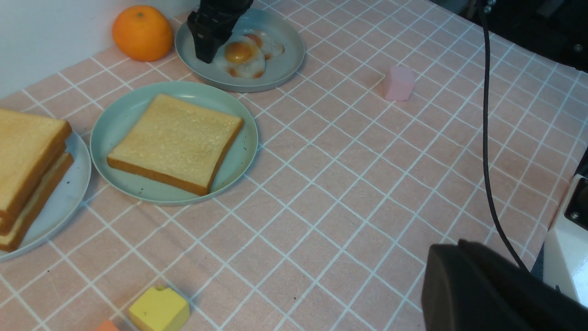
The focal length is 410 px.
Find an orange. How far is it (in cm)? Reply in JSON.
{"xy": [141, 28], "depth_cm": 55.2}
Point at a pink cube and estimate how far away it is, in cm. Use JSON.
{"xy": [398, 79], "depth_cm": 58.3}
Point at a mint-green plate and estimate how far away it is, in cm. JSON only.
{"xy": [119, 117], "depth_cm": 51.2}
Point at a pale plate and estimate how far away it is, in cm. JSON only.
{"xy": [66, 198], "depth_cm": 44.2}
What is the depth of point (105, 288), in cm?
39.3
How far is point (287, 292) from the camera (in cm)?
41.3
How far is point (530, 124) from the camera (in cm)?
61.4
